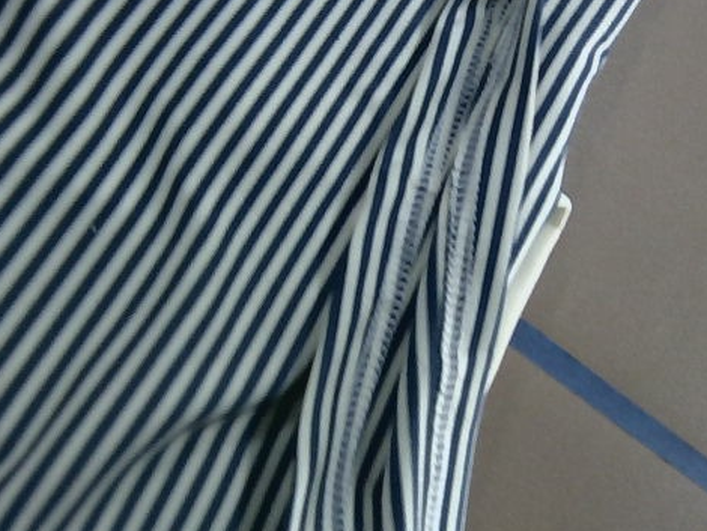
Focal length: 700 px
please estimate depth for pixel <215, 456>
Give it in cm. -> 18.2cm.
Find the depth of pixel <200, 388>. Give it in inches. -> 7.1in.
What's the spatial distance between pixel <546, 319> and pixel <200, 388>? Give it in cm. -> 11.4cm.
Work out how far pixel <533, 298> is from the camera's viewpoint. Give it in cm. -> 22.7cm.
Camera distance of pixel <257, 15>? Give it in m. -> 0.194m.
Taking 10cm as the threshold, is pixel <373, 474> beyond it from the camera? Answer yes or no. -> Yes.
